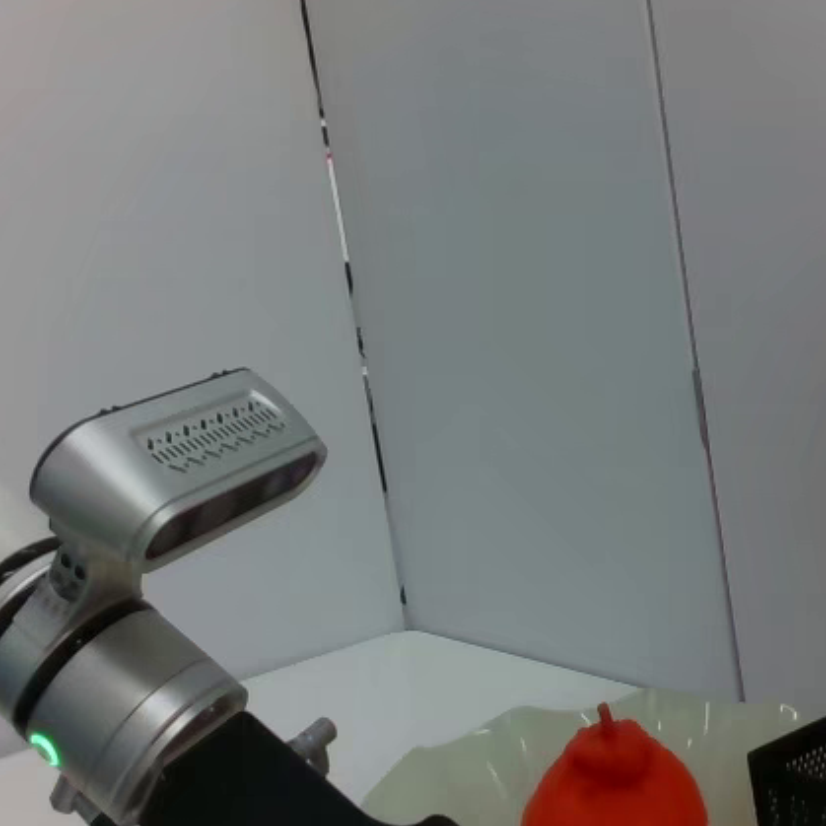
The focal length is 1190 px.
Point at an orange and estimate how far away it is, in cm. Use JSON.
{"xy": [618, 821], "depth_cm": 50.5}
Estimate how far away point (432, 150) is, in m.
0.87
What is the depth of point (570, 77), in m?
0.73
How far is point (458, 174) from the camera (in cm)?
84.9
